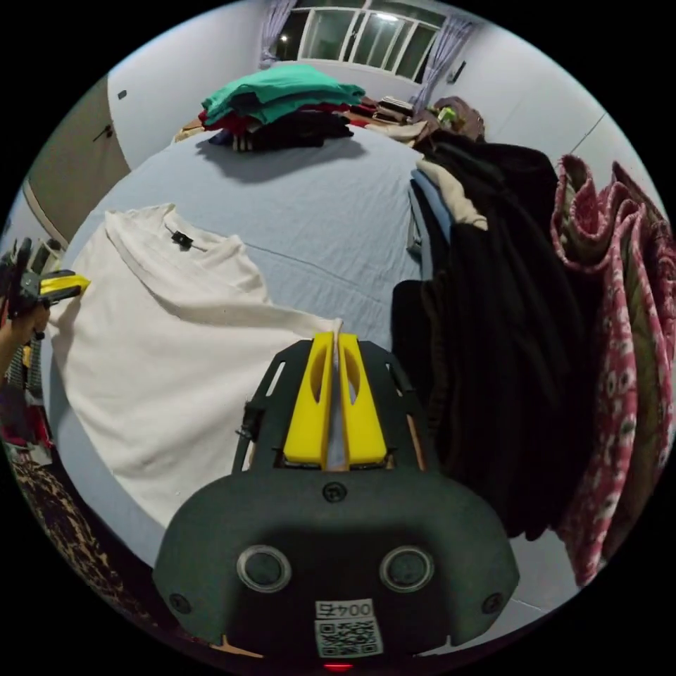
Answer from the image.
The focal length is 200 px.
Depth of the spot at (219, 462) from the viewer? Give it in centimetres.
18.5 cm.
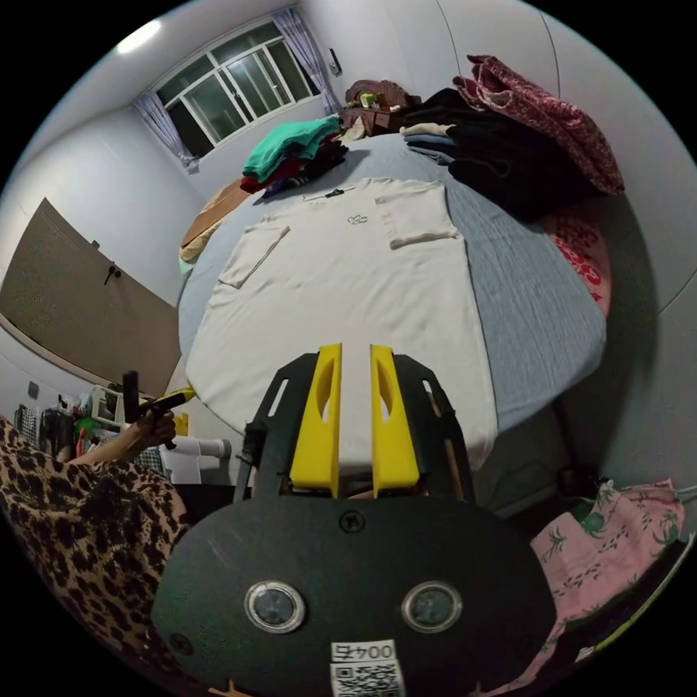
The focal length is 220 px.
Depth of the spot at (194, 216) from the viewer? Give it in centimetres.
279.3 cm.
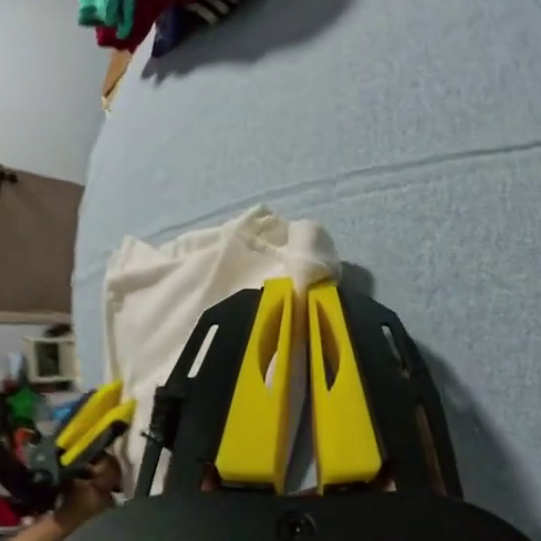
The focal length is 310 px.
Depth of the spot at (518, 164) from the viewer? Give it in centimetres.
11.7 cm.
